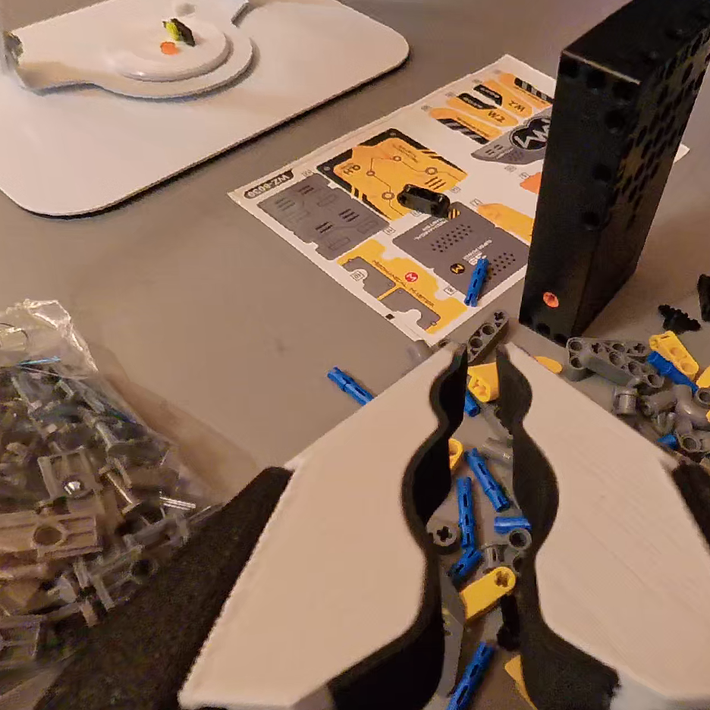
If I'm looking through this camera, how far away is pixel (197, 675)? Tell me briefly.
Answer: About 68 millimetres.
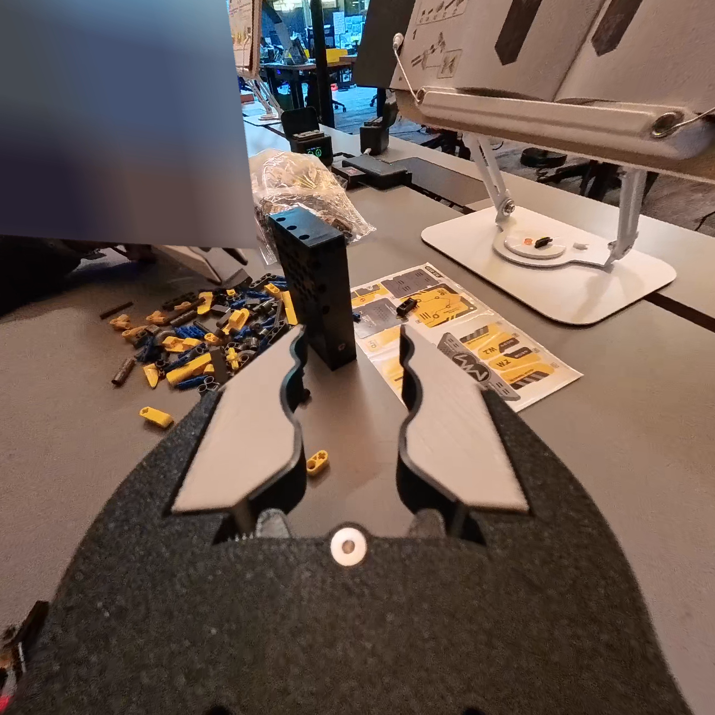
If I'm looking through this camera, how far away is pixel (175, 506)? Tell me briefly.
Answer: About 62 millimetres.
